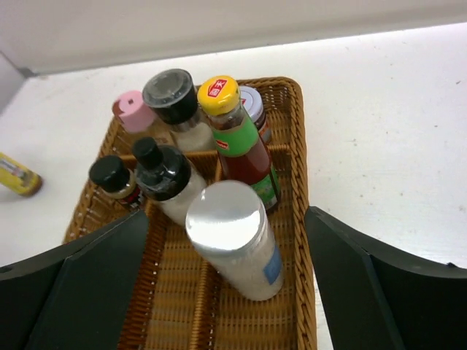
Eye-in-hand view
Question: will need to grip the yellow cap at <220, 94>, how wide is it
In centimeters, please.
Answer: 3.2 centimeters

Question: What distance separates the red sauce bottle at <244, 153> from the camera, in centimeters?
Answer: It's roughly 25.9 centimeters from the lens.

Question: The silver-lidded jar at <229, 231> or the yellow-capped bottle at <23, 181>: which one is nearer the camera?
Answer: Closer: the silver-lidded jar

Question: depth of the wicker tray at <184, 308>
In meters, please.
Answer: Depth: 0.326 meters.

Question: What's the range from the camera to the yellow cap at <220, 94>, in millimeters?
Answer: About 216 millimeters.

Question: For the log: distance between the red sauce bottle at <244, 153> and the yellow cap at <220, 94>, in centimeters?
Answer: I'd say 6.2 centimeters.

